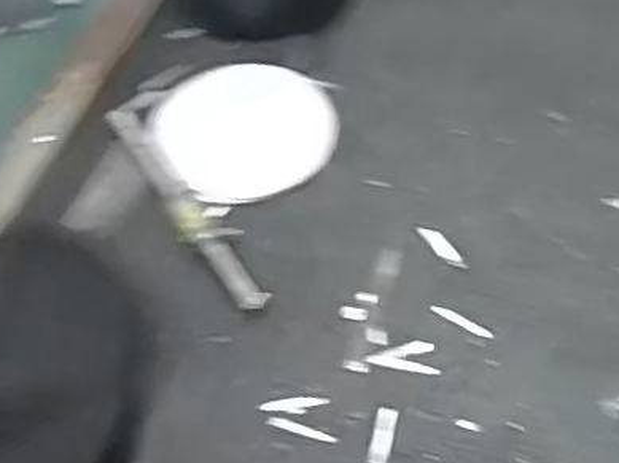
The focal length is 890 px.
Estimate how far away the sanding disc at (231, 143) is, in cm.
63.5
